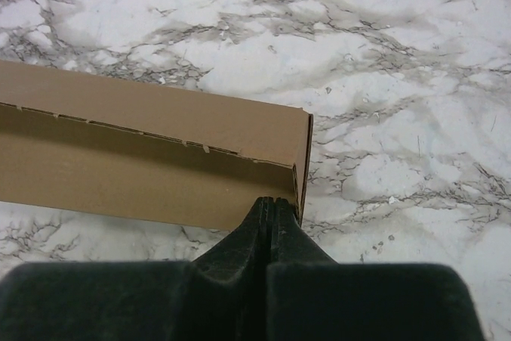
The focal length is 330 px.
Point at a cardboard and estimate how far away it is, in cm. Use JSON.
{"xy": [96, 144], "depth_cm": 16.6}
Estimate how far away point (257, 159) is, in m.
0.139
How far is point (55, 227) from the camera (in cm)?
33.8
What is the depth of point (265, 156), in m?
0.140
